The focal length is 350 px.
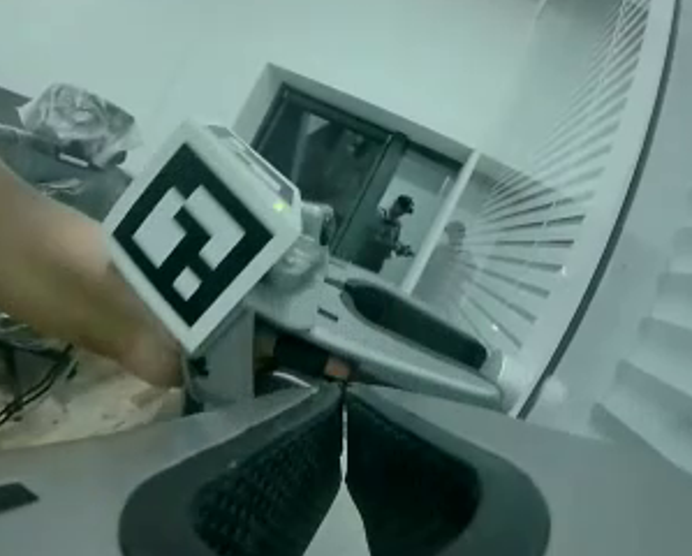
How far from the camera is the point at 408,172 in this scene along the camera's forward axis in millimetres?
1948

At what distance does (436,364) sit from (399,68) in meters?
1.889

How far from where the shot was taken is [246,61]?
1783 millimetres

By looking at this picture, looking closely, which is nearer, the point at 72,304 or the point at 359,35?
the point at 72,304

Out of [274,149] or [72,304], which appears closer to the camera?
[72,304]

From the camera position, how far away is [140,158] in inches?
77.47

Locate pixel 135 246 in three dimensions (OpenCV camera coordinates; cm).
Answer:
(-8.1, -1.0, 12.2)

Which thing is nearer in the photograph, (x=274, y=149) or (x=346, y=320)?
(x=346, y=320)

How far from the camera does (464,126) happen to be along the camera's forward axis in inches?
63.25

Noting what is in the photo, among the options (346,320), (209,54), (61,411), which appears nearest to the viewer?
(346,320)

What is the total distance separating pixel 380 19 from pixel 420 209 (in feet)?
3.689

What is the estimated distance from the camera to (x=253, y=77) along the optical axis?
5.852 feet

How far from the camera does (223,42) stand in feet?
5.901

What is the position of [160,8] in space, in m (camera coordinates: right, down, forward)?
(-1.346, -1.870, 1.850)

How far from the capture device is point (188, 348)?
0.414 ft

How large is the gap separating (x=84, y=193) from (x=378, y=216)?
1458mm

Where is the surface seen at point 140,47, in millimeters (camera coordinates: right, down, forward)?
(-1473, -1568, 1903)

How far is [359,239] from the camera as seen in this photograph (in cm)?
199.4

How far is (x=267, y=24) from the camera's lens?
68.45 inches

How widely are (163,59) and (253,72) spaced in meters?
0.735

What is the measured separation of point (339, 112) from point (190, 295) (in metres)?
2.072

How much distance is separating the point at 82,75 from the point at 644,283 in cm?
323.7

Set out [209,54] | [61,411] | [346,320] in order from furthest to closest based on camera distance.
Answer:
[209,54] → [61,411] → [346,320]
